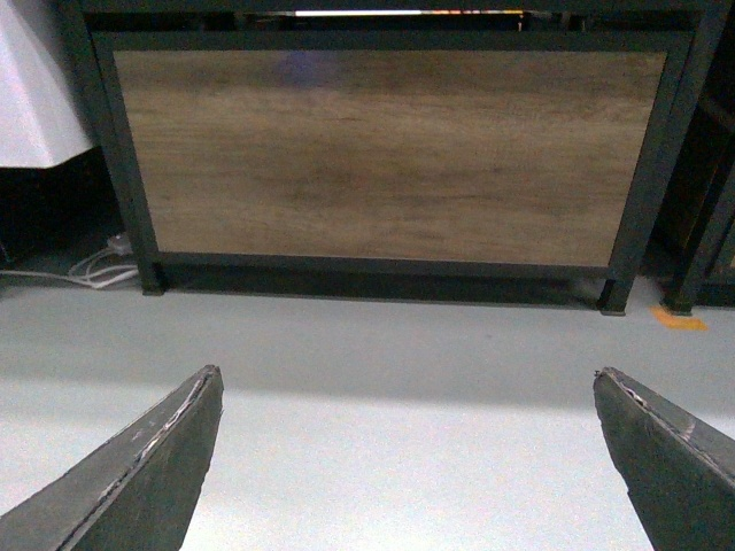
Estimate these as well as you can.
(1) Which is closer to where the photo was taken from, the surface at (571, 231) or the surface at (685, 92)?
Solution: surface at (685, 92)
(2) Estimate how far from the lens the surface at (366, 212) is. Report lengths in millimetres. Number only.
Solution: 916
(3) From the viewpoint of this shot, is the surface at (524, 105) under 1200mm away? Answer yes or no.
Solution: yes
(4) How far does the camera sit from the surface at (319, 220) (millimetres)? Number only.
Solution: 934
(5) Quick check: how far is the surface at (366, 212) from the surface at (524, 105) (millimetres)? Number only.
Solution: 346
